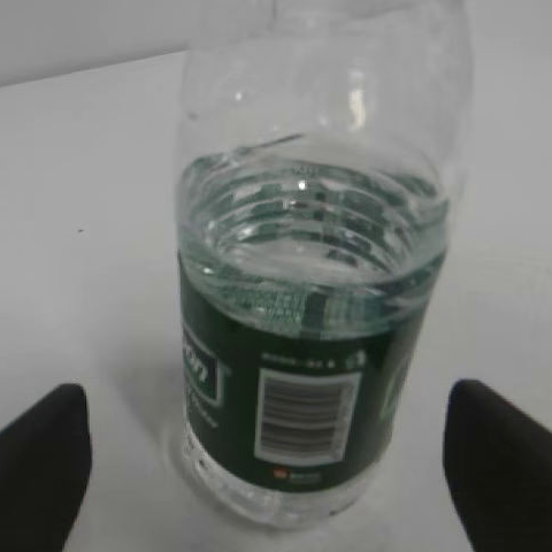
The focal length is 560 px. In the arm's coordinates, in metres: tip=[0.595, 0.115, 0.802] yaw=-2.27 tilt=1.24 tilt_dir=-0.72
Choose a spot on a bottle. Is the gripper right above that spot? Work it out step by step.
Bottle: pixel (322, 135)
Going straight down, the gripper lands at: (268, 424)
Error right in the image ~ 0.041 m
Error up in the image ~ 0.248 m
Image right, in the arm's axes = (cos(yaw), sin(yaw)) = (cos(-2.27), sin(-2.27)) = (-0.644, -0.765)
Image up, in the arm's axes = (-sin(yaw), cos(yaw)) = (0.765, -0.644)
Move = error right * image right + error up * image up = 0.041 * (-0.644, -0.765) + 0.248 * (0.765, -0.644) = (0.163, -0.191) m
Target = tip + move = (0.595, 0.115) + (0.163, -0.191) = (0.758, -0.076) m
Distance to move = sqrt(0.163**2 + (-0.191)**2) = 0.251 m
Lined up (within 0.02 m)? 0.251 >= 0.02, so no
